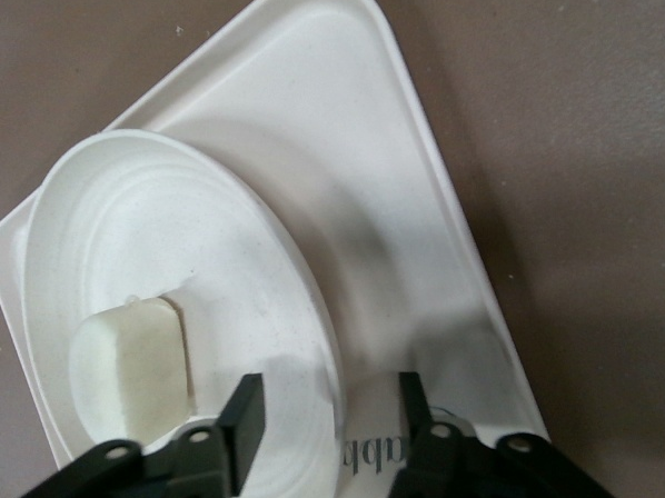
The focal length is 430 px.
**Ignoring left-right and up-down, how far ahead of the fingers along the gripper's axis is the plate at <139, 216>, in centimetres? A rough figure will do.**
Roughly 5 cm ahead of the tips.

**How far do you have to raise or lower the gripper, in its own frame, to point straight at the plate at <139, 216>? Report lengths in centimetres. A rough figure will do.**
The gripper should go 6 cm up.

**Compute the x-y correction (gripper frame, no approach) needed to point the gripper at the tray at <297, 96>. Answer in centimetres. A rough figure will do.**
Shift 1 cm to the left and 11 cm up.

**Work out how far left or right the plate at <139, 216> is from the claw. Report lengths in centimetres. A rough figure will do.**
My estimate is 9 cm to the left.

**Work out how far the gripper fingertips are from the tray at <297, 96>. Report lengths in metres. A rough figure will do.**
0.11 m, roughly.

